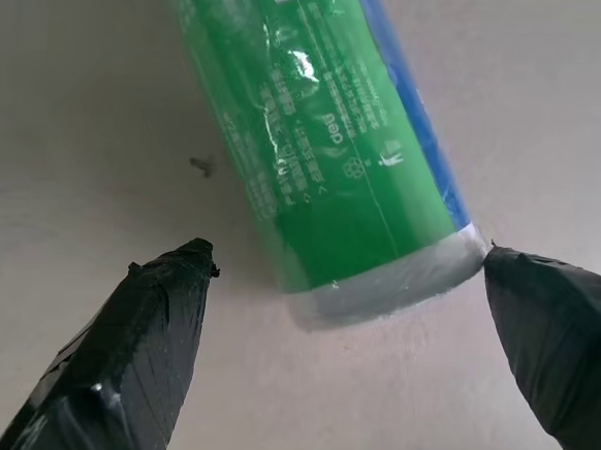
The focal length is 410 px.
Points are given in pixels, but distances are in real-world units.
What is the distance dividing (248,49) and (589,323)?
0.260ft

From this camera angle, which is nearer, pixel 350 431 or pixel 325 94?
pixel 325 94

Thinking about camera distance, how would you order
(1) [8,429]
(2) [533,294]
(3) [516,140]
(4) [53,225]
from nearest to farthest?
1. (1) [8,429]
2. (2) [533,294]
3. (4) [53,225]
4. (3) [516,140]

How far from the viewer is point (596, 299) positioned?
0.216 ft

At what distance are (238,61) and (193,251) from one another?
41mm

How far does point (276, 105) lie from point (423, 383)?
4.51 inches

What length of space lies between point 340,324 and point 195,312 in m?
0.032

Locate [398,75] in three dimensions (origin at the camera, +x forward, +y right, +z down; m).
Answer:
(0.087, 0.021, -0.032)

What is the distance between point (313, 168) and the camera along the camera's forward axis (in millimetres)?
83

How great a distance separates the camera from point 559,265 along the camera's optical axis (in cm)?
7.7

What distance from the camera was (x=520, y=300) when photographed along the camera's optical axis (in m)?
0.080

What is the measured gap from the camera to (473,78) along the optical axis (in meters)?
0.147

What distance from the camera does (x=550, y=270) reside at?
0.076 m

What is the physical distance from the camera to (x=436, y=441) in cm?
14.5

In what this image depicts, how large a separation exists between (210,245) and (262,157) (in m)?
0.023

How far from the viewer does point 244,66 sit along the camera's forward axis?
84 mm

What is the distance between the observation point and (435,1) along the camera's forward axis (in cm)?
14.4

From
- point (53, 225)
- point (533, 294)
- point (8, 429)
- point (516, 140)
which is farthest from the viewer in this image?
point (516, 140)

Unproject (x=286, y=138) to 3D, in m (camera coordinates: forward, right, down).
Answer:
(0.084, -0.003, -0.018)

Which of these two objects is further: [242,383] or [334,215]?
[242,383]

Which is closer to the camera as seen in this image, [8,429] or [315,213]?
[8,429]

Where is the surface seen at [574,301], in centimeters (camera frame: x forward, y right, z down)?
(6.7, 4.6, 1.3)

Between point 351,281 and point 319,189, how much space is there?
0.068 ft
